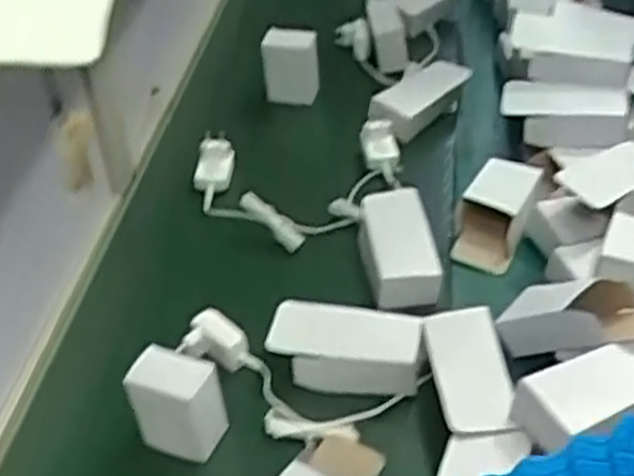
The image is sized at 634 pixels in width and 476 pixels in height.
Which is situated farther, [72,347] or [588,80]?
[588,80]

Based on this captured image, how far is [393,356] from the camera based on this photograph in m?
0.83

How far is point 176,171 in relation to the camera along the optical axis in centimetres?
102.8

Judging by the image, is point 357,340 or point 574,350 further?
point 357,340

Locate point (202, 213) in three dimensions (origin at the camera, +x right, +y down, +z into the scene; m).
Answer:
(-0.138, -0.029, 1.025)

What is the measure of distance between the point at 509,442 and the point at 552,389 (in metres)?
0.06

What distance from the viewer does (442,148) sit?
115.7cm

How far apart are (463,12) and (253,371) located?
82.6 centimetres

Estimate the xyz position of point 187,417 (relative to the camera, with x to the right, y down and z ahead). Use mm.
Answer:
(-110, 152, 712)

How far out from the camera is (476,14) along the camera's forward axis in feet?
4.65

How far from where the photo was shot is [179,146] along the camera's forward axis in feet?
3.44

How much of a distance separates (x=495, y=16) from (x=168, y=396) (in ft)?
3.32

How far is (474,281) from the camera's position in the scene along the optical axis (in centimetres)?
87.8

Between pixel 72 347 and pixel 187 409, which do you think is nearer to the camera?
pixel 187 409

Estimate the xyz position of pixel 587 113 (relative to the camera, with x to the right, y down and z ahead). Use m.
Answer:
(0.315, -0.145, 0.966)

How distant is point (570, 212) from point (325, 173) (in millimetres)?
382

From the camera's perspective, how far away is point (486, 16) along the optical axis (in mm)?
1446

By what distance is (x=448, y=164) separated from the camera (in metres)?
1.15

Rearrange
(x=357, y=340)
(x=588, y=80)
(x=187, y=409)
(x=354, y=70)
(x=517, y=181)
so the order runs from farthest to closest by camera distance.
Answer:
1. (x=354, y=70)
2. (x=588, y=80)
3. (x=517, y=181)
4. (x=357, y=340)
5. (x=187, y=409)

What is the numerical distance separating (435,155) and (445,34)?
0.32 m

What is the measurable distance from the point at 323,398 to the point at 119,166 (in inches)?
17.38

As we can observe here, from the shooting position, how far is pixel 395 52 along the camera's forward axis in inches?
49.46

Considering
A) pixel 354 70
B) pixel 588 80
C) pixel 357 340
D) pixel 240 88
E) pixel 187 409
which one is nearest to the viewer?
pixel 187 409
